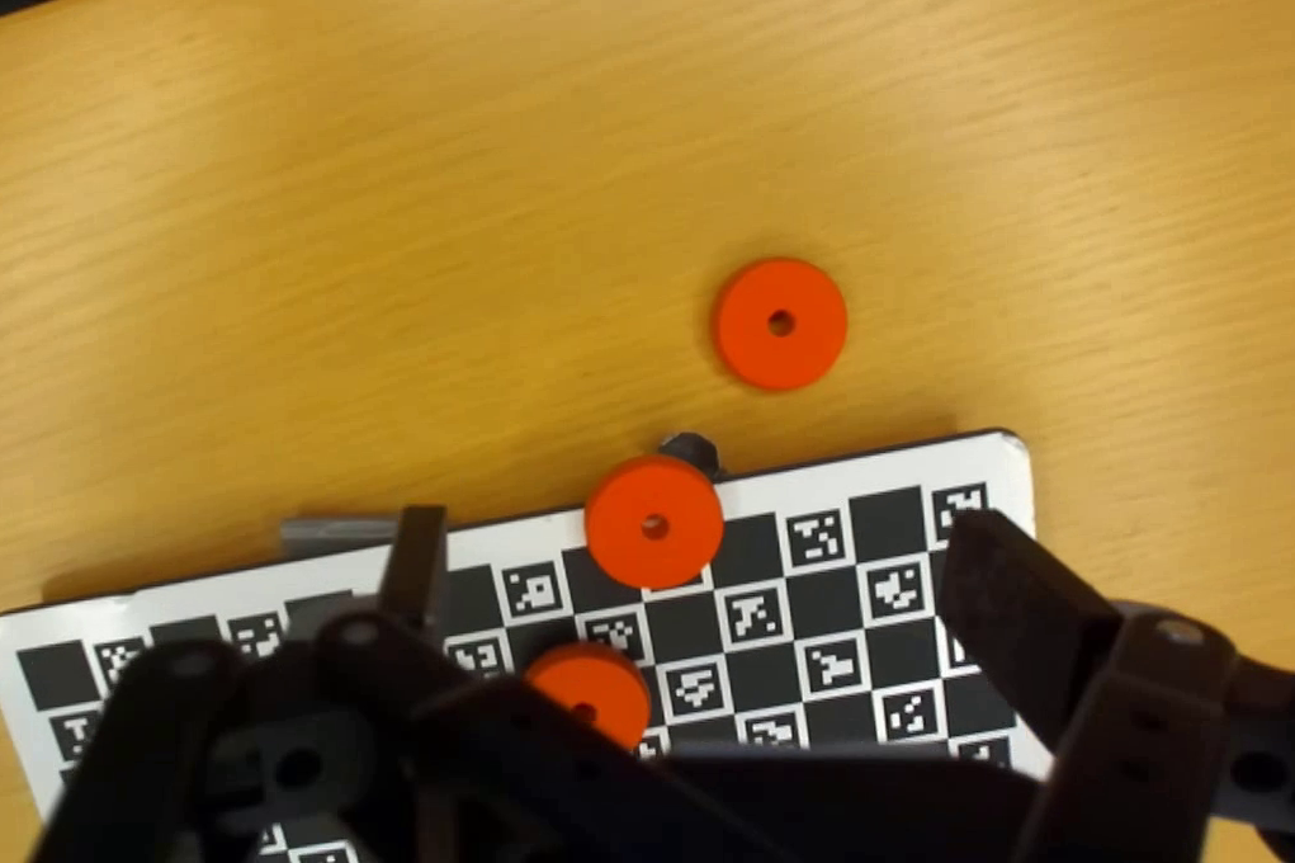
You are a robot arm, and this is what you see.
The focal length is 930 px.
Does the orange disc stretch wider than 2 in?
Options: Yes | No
No
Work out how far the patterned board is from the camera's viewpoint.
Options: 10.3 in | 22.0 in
10.3 in
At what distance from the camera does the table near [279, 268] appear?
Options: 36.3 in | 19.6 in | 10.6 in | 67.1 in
10.6 in
